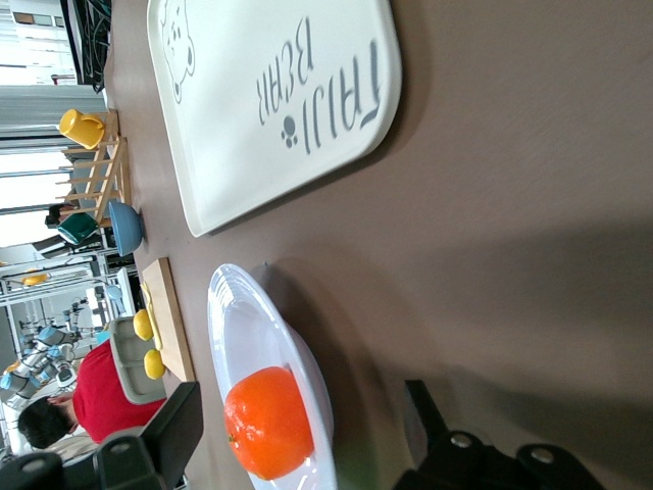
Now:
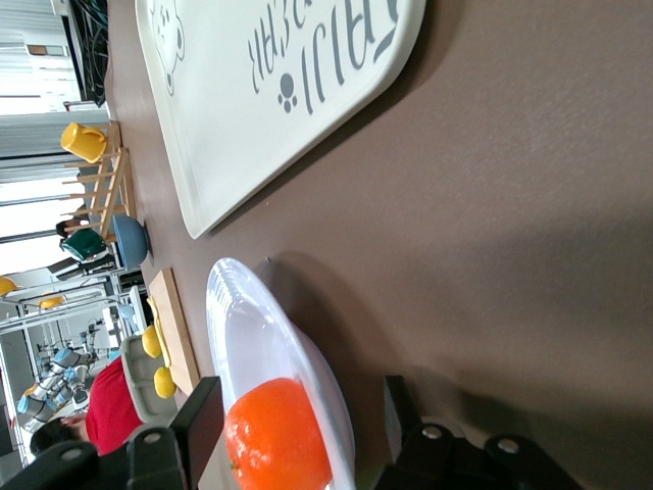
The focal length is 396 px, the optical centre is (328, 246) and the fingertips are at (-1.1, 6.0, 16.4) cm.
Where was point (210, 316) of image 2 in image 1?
[210, 311]
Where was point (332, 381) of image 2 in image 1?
[316, 369]
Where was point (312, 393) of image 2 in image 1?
[300, 380]
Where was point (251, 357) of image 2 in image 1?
[247, 347]
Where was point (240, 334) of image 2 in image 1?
[237, 327]
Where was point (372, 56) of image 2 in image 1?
[360, 123]
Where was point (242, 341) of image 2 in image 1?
[239, 333]
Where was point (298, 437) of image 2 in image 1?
[287, 416]
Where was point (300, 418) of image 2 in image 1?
[289, 400]
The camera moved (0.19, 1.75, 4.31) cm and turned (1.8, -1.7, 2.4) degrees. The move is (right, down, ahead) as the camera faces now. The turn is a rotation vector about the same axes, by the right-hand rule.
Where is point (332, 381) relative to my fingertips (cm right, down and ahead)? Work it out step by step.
In image 1: (316, 369)
Lens distortion: small
Without the rotation = (316, 369) rotated by (-1.8, 1.7, -2.4) degrees = (333, 383)
Disparity in y = 383 - 381 = 2 px, too small to triangulate
Depth ~ 22.3 cm
Right of the camera = (x - centre x) * depth / focal length = (332 - 328) * 22.3 / 396 = 0.2 cm
Down from the camera = (y - centre y) * depth / focal length = (381 - 246) * 22.3 / 396 = 7.6 cm
From the fingertips = (right, down, depth) - fingertips = (0.2, 7.6, 22.3) - (-1.1, 6.0, 16.4) = (1.3, 1.6, 5.9) cm
Is that point where the fingertips would close? no
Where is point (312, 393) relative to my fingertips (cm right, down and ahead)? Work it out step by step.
In image 1: (300, 380)
Lens distortion: small
Without the rotation = (300, 380) rotated by (-1.8, 1.7, -2.4) degrees = (317, 395)
Disparity in x = 317 - 312 = 5 px, too small to triangulate
Depth ~ 17.4 cm
Right of the camera = (x - centre x) * depth / focal length = (312 - 328) * 17.4 / 396 = -0.7 cm
Down from the camera = (y - centre y) * depth / focal length = (393 - 246) * 17.4 / 396 = 6.5 cm
From the fingertips = (right, down, depth) - fingertips = (-0.7, 6.5, 17.4) - (-1.1, 6.0, 16.4) = (0.4, 0.5, 1.0) cm
Is that point where the fingertips would close? maybe
